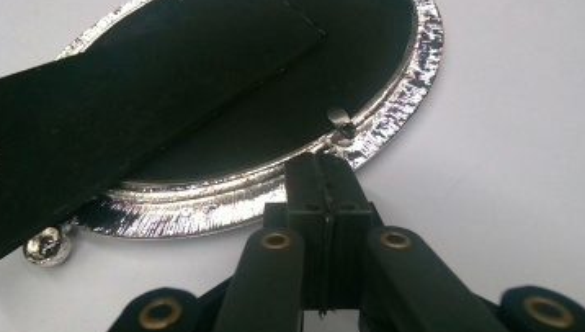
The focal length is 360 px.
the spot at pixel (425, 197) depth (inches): 5.3
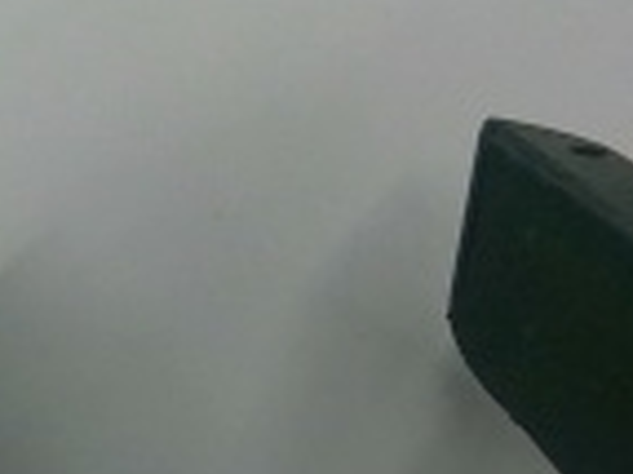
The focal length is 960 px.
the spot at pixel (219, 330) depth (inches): 4.4
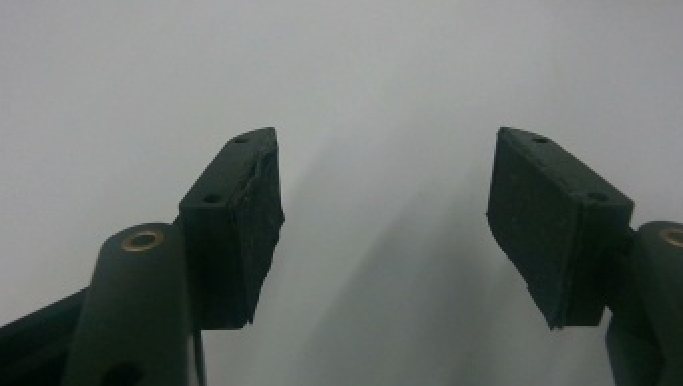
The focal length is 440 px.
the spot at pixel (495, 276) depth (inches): 4.5
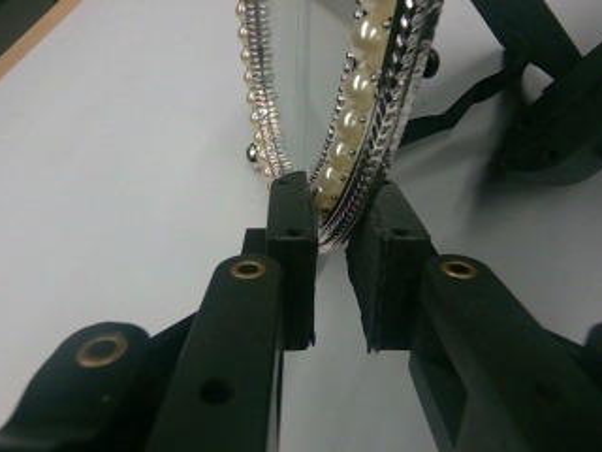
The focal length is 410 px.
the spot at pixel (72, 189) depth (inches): 8.6
